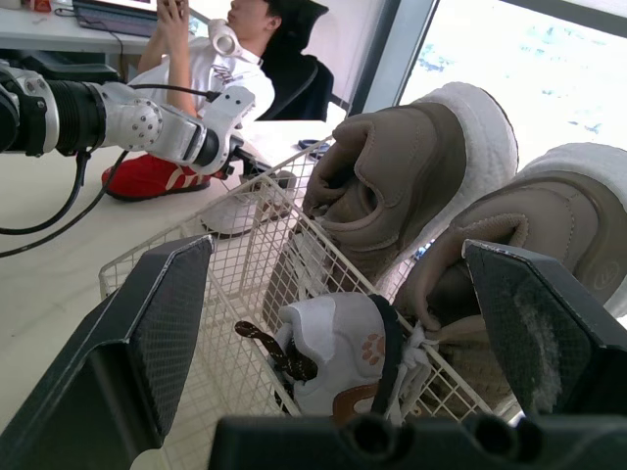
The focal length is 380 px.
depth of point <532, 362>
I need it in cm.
7.2 cm.
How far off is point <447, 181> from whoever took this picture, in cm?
23.4 cm.
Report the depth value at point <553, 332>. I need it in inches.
2.6 in.
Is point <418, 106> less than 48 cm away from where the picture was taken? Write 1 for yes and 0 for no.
1
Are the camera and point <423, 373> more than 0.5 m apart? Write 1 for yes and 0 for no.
0
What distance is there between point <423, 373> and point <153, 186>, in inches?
18.2 in.
